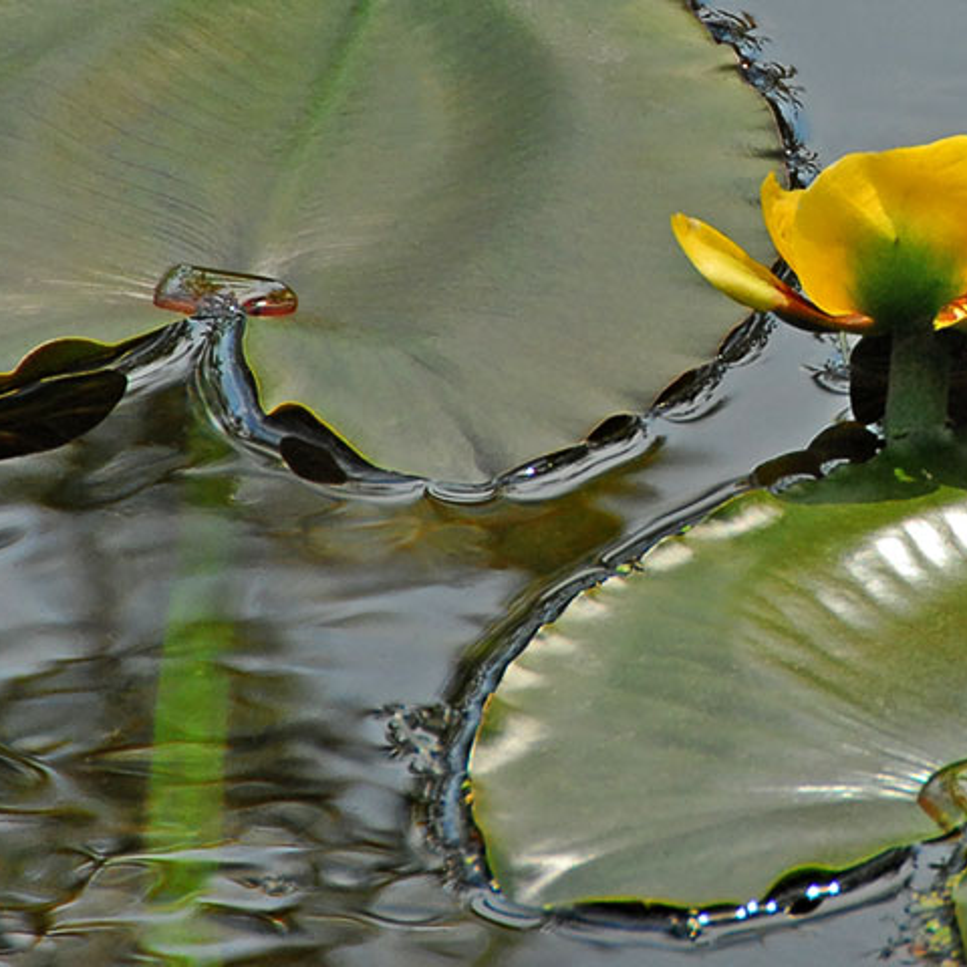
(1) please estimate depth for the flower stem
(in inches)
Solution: 15.7 in
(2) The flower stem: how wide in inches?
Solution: 0.4 in
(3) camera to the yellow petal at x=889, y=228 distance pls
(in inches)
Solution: 14.9 in
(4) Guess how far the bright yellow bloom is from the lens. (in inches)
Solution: 15.0 in
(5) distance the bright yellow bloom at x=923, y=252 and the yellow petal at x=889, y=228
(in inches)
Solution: 0.3 in
